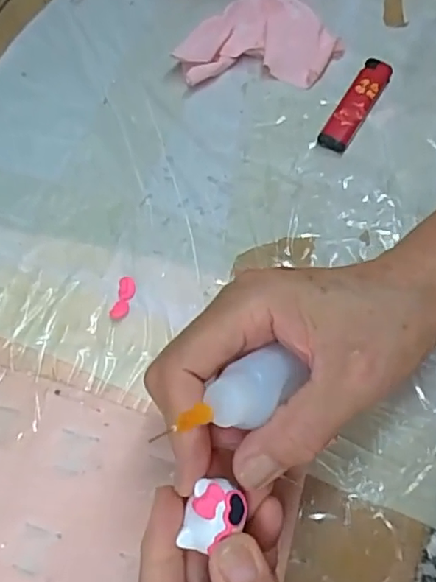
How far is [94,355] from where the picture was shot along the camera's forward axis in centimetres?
29.4

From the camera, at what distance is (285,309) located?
20.6 cm

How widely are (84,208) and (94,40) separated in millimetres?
156

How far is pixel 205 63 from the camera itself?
14.98 inches

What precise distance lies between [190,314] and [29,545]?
13.3cm

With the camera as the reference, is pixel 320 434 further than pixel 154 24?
No

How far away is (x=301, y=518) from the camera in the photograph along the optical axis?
25.6 centimetres

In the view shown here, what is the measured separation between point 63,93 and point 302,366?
0.276 m

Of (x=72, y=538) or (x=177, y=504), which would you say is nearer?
(x=177, y=504)

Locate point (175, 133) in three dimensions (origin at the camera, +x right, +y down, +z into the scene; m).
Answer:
(-0.027, -0.101, 0.365)

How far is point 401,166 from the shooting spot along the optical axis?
13.76 inches

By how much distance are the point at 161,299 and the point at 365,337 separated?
0.438 ft

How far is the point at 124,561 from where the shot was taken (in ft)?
0.812

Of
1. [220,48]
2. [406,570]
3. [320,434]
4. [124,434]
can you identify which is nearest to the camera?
[320,434]

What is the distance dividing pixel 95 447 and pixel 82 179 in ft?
0.546

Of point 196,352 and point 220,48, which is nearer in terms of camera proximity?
point 196,352

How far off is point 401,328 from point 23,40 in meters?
0.347

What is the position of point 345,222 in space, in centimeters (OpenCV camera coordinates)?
(7.4, -4.0, 33.1)

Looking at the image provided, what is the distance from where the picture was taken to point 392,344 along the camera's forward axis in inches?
8.16

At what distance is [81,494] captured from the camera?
0.263 meters

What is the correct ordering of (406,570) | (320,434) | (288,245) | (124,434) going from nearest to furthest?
1. (320,434)
2. (406,570)
3. (124,434)
4. (288,245)

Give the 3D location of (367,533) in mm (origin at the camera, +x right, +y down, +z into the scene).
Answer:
(67, 108, 253)

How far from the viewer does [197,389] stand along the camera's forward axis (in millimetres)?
202
